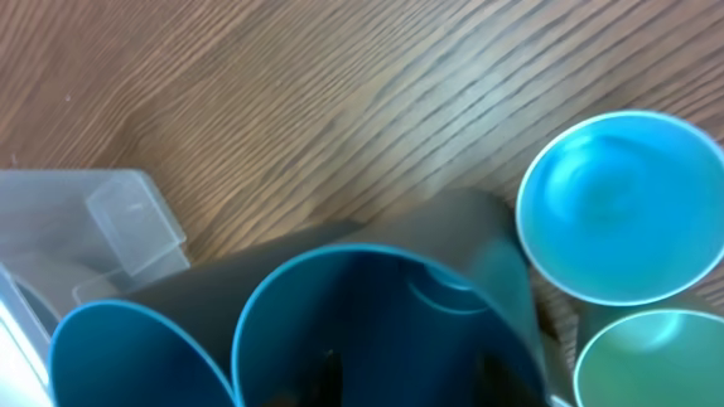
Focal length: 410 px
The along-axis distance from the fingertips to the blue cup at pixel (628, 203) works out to 14.1 cm.
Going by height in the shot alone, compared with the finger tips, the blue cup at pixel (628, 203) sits higher.
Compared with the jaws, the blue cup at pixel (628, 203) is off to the right.
